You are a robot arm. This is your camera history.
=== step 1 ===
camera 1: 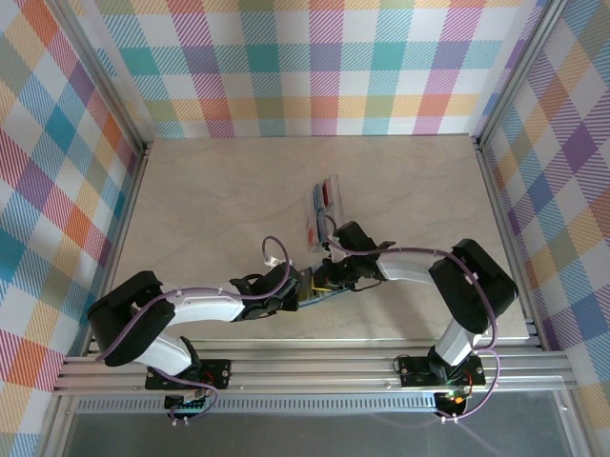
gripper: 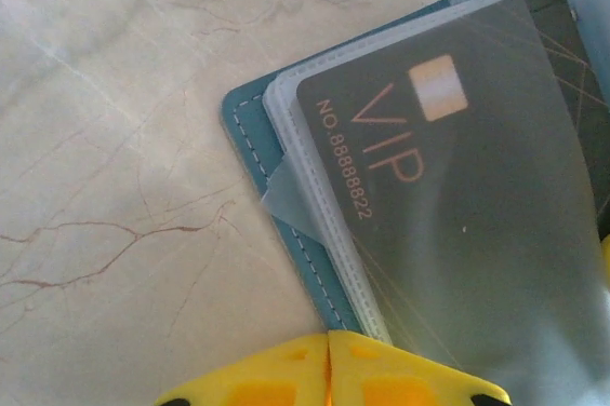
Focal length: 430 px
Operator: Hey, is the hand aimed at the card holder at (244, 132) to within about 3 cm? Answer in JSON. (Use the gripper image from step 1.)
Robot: {"result": false}
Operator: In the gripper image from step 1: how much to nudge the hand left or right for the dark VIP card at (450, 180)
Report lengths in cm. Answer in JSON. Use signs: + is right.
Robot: {"right_cm": 2.4}
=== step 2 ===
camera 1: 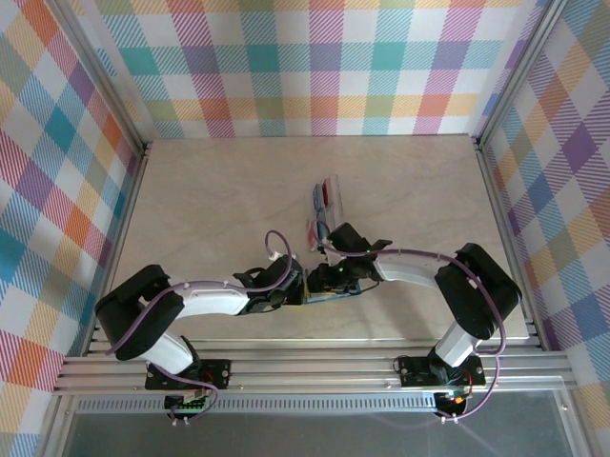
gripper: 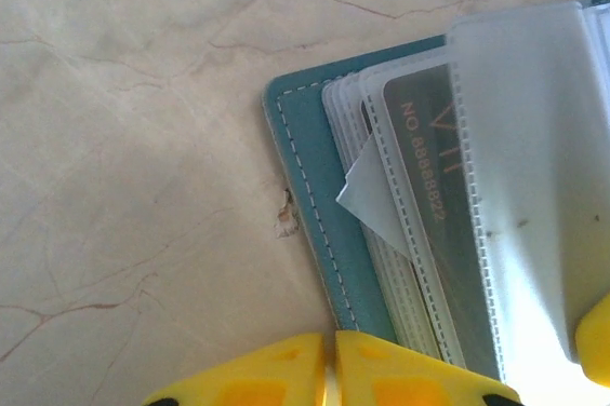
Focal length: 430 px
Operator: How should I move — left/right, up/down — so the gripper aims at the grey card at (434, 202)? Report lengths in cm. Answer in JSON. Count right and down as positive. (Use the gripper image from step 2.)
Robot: {"right_cm": 2.1, "down_cm": -3.4}
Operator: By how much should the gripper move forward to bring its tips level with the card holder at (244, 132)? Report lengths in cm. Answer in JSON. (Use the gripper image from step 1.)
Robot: {"result_cm": 1.8}
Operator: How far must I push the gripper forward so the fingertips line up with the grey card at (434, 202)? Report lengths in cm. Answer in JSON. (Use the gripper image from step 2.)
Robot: {"result_cm": 0.7}
